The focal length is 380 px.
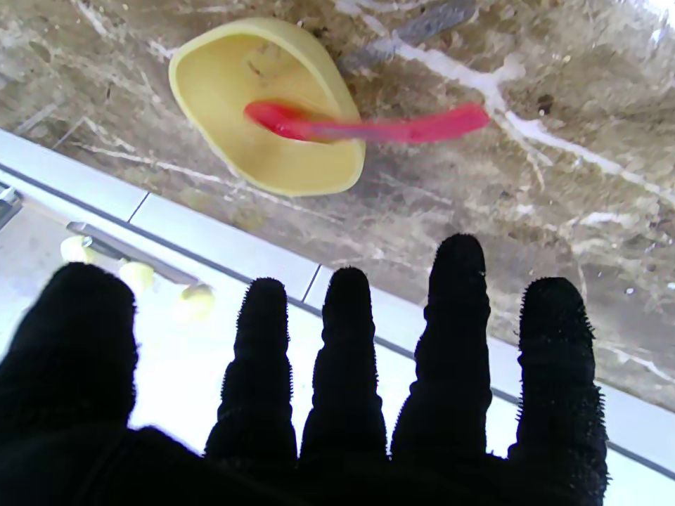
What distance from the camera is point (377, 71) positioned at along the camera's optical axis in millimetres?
189

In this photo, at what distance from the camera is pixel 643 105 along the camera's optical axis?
0.521ft

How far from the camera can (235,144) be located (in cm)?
22.2

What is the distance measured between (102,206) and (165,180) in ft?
0.543

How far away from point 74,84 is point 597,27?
0.336m

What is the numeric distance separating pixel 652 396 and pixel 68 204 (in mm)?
673

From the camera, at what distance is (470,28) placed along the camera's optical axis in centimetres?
15.9

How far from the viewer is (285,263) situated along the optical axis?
1.415 feet

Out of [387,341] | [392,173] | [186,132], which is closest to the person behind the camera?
[392,173]

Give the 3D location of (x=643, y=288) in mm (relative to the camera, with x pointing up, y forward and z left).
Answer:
(-23, 247, -195)

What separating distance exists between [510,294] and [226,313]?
0.995 ft

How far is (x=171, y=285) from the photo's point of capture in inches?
17.98

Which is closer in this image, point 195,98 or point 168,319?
point 195,98

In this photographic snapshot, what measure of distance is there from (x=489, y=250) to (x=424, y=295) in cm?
11.0

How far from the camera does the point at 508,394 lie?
395mm

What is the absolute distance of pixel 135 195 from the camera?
1.491 feet

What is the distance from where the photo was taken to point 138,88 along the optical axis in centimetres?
26.7

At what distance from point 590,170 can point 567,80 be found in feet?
0.172

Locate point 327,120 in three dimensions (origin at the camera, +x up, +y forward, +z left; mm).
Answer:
(64, 188, 5)

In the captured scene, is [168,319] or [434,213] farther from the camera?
[168,319]

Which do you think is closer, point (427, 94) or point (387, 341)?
point (427, 94)

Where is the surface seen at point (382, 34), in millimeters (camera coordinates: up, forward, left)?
(98, 173, -20)

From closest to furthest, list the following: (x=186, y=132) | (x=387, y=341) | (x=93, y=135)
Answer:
(x=186, y=132) → (x=93, y=135) → (x=387, y=341)
